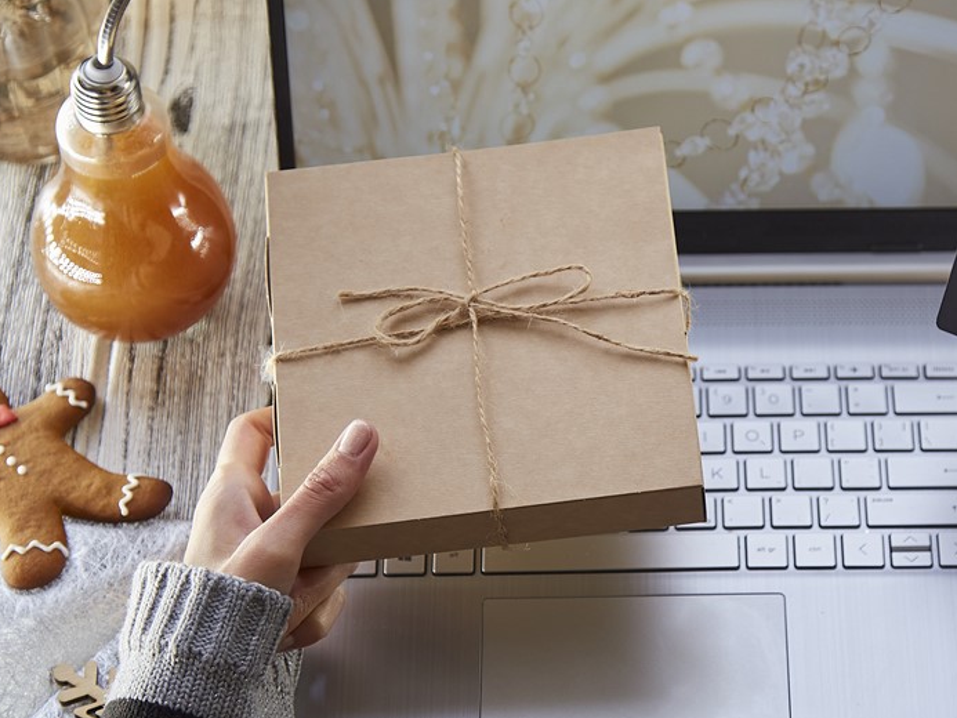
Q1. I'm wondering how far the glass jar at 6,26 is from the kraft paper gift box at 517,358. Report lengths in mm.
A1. 315 mm

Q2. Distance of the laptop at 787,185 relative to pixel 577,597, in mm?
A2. 208 mm

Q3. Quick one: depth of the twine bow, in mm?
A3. 805 mm

